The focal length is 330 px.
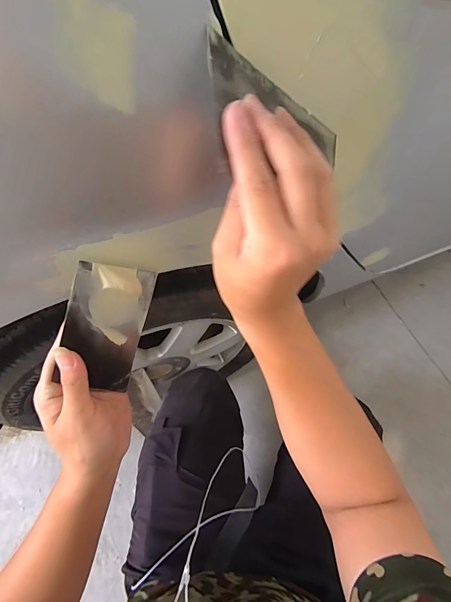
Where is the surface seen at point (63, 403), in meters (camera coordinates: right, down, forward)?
(-0.137, 0.086, 0.276)

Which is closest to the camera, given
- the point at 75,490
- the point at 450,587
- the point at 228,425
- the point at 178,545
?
the point at 450,587

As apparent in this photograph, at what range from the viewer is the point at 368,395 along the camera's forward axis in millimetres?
951

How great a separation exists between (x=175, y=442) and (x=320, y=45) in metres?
0.585

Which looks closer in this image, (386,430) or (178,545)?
(178,545)

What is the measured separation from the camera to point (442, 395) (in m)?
0.888

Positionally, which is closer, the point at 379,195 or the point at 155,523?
the point at 379,195

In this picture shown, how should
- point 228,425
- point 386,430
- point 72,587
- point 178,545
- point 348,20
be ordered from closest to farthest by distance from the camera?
1. point 348,20
2. point 72,587
3. point 178,545
4. point 228,425
5. point 386,430

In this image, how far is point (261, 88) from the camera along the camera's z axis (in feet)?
0.689

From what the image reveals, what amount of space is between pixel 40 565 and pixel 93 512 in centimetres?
7.9

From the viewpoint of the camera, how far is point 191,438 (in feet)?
1.975

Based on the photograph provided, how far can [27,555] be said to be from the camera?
0.327 metres

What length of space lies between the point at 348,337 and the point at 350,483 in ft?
2.457

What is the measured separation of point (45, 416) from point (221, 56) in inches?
11.72

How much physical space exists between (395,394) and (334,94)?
0.893 meters

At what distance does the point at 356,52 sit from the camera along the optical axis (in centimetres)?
22.6

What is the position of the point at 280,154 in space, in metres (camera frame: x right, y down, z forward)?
(0.032, -0.085, 0.189)

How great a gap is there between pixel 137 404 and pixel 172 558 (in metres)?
0.303

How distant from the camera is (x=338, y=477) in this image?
0.303 m

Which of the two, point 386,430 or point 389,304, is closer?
point 386,430

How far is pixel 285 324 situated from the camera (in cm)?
26.2

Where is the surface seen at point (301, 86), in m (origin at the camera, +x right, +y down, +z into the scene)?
(0.053, -0.150, 0.228)

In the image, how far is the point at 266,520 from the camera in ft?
1.952
